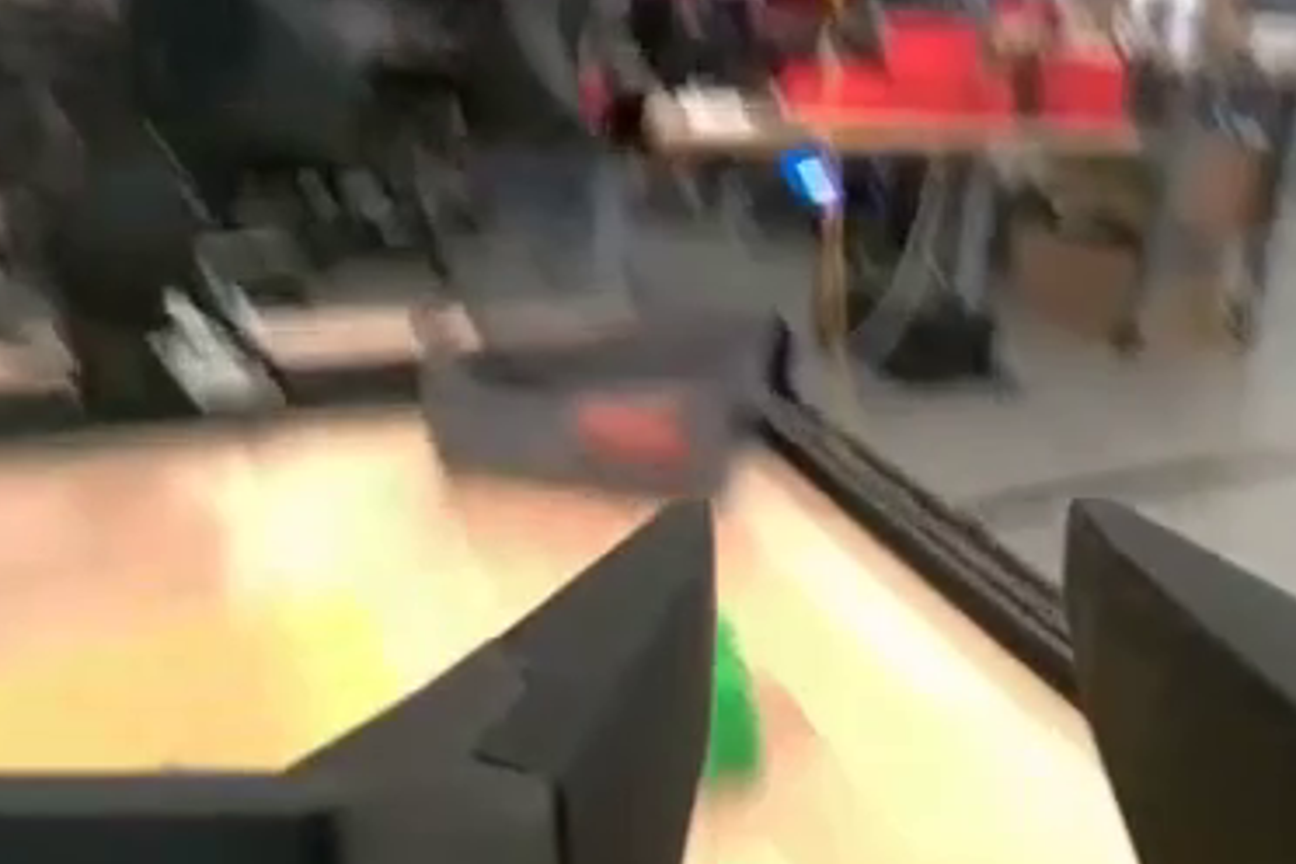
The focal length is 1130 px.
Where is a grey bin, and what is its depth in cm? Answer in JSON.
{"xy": [506, 395], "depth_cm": 62.5}
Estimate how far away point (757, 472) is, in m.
0.67
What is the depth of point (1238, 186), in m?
3.68
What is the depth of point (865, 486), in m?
0.63
